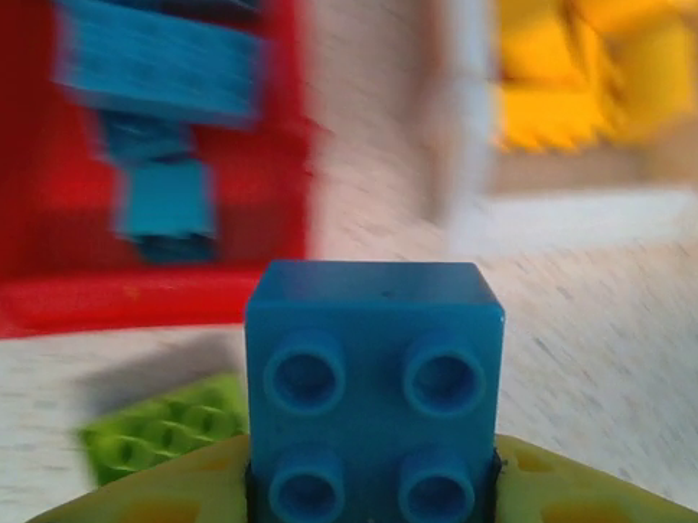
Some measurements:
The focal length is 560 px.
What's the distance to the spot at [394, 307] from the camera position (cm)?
Approximately 7.0 centimetres
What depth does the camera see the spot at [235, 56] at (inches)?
Approximately 8.0 inches
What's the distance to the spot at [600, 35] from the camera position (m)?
Approximately 0.225 metres
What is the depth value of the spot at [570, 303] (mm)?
Approximately 257 millimetres
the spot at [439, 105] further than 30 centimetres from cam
No
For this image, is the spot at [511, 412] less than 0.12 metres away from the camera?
No
